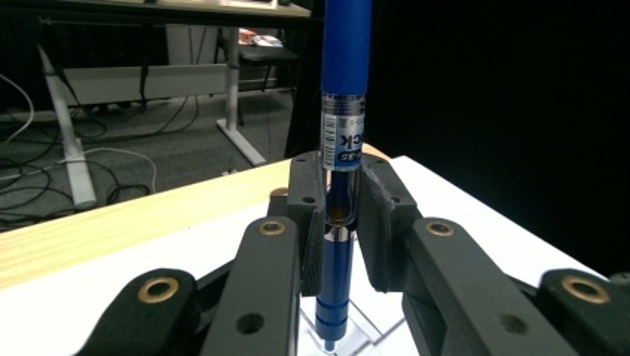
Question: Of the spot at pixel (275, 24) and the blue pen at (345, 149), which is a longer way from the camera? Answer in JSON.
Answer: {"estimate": "spot at pixel (275, 24)"}

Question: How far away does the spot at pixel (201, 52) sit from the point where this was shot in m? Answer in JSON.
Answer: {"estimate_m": 1.90}

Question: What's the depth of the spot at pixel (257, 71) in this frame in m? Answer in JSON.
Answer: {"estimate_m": 2.33}

